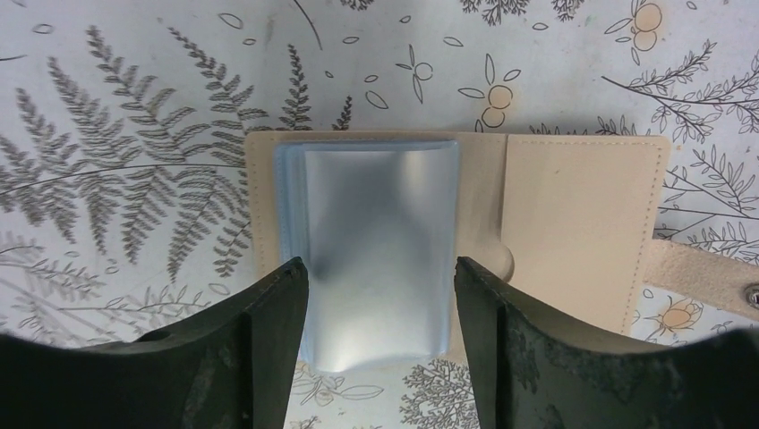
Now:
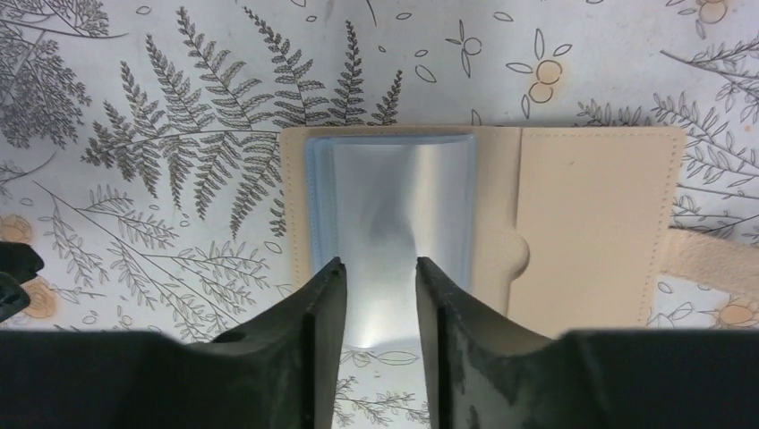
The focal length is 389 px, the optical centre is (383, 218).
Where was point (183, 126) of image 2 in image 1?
[104, 161]
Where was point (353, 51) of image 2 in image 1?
[298, 76]
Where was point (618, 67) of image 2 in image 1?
[565, 91]
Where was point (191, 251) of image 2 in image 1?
[121, 300]
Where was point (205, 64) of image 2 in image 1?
[126, 92]
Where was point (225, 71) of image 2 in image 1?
[151, 98]
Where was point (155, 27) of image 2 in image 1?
[60, 48]
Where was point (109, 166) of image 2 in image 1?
[9, 210]
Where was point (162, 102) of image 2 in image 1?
[75, 134]
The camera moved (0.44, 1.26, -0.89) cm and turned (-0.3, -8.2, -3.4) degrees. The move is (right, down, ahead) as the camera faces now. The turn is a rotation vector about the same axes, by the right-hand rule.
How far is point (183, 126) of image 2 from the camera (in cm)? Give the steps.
In image 1: (104, 161)
Lens distortion: small
Without the rotation = (104, 161) rotated by (0.3, 8.2, 3.4) degrees = (184, 150)
Parallax in y = 150 - 126 = 24 px
Pixels from centre = 150 - 218 = -68 px
Depth = (focal length · move down - pixels from centre · move ahead) / parallax = (389 · 1.26 - (-68) · (-0.89)) / 24 = (490.14 - 60.52) / 24 = 429.62 / 24 = 17.9 cm
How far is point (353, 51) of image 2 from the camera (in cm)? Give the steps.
In image 1: (298, 76)
Lens distortion: small
Without the rotation = (298, 76) rotated by (0.3, 8.2, 3.4) degrees = (363, 73)
Parallax in y = 73 - 51 = 22 px
Pixels from centre = 73 - 218 = -145 px
Depth = (focal length · move down - pixels from centre · move ahead) / parallax = (389 · 1.26 - (-145) · (-0.89)) / 22 = (490.14 - 129.05) / 22 = 361.09 / 22 = 16.4 cm
